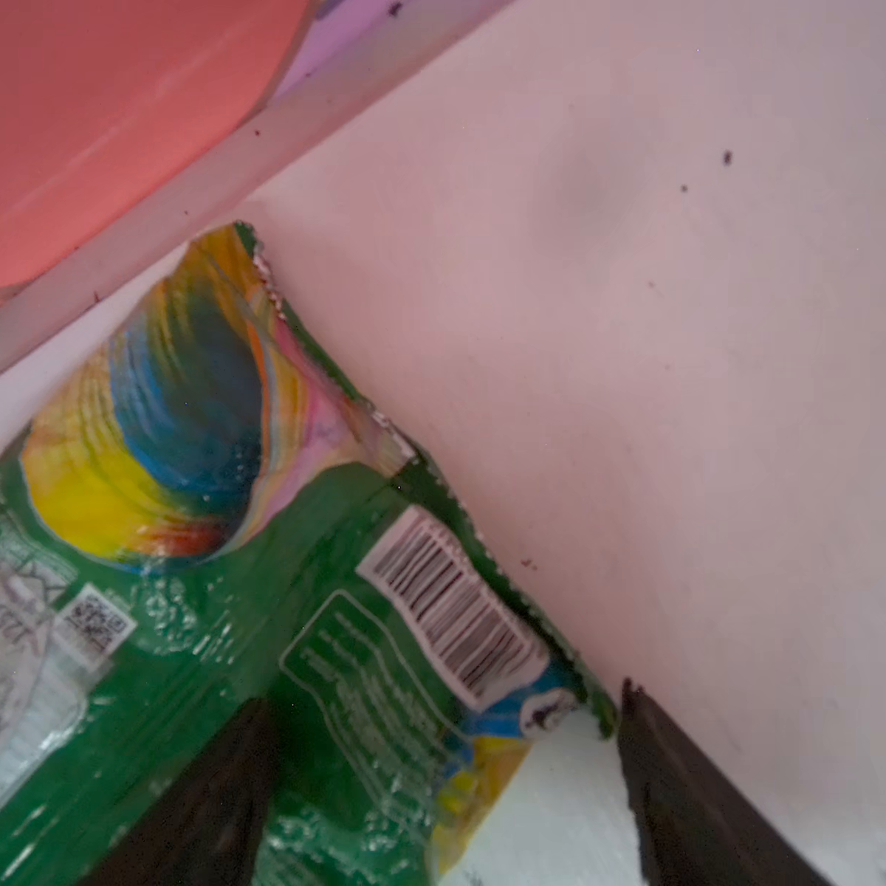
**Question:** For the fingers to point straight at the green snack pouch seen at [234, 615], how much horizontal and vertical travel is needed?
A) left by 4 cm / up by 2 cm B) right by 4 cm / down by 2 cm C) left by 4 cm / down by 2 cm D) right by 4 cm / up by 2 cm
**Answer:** A

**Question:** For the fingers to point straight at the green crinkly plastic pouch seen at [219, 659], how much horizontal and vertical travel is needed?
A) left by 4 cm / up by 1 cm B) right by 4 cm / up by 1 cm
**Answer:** A

